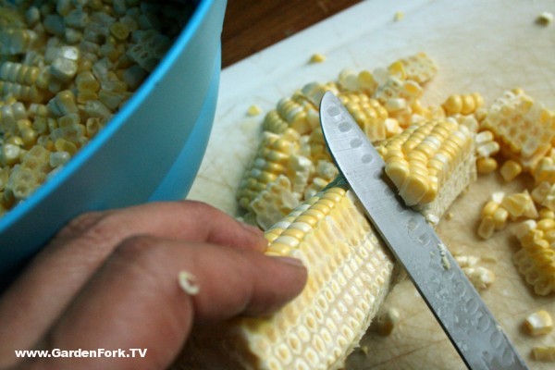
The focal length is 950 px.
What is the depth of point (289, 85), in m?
0.522
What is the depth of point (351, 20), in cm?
53.3
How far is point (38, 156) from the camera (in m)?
0.417
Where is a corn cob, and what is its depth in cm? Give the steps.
Position in the image: (337, 262)
Edge pixels: (242, 367), (462, 126)
Span in the image = √((462 - 242)² + (367 - 126)²) = 326 px
Real span ≈ 13.0 cm
Distance from the camera = focal length · real span / span in the image = 950 · 13.0 / 326 = 37.9 cm
